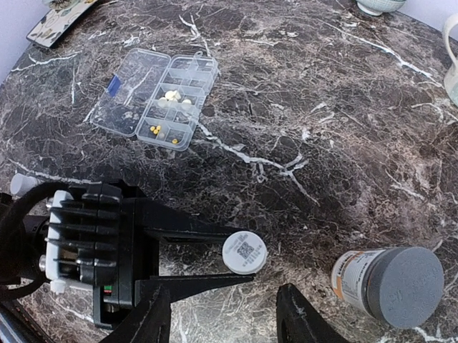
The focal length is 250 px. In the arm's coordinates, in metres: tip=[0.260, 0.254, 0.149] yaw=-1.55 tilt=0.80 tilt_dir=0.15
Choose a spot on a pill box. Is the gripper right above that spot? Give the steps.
Pill box: at (129, 107)
Where the gripper would land: (235, 282)
Gap right in the image ≈ -0.145 m
Gap up in the image ≈ 0.205 m
Image right, in the arm's axes = (cos(yaw), sin(yaw)) = (cos(-1.55), sin(-1.55)) = (0.021, -1.000)
Image up, in the arm's axes = (-sin(yaw), cos(yaw)) = (1.000, 0.021)
Move = gap right * image right + gap up * image up = -0.145 * (0.021, -1.000) + 0.205 * (1.000, 0.021) = (0.202, 0.149) m
New position = tip + move = (0.260, 0.254) + (0.202, 0.149) = (0.462, 0.403) m
Distance to move = sqrt(0.202^2 + 0.149^2) = 0.251 m
Lined up (within 0.02 m)? 0.251 >= 0.02, so no
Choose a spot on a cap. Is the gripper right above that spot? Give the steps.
Cap: at (244, 249)
Where the gripper would land: (235, 282)
Gap right in the image ≈ 0.006 m
Gap up in the image ≈ 0.022 m
Image right, in the arm's axes = (cos(yaw), sin(yaw)) = (cos(-1.55), sin(-1.55)) = (0.021, -1.000)
Image up, in the arm's axes = (-sin(yaw), cos(yaw)) = (1.000, 0.021)
Move = gap right * image right + gap up * image up = 0.006 * (0.021, -1.000) + 0.022 * (1.000, 0.021) = (0.022, -0.006) m
New position = tip + move = (0.260, 0.254) + (0.022, -0.006) = (0.282, 0.248) m
Distance to move = sqrt(0.022^2 + (-0.006)^2) = 0.023 m
Lined up (within 0.02 m)? 0.023 >= 0.02, so no
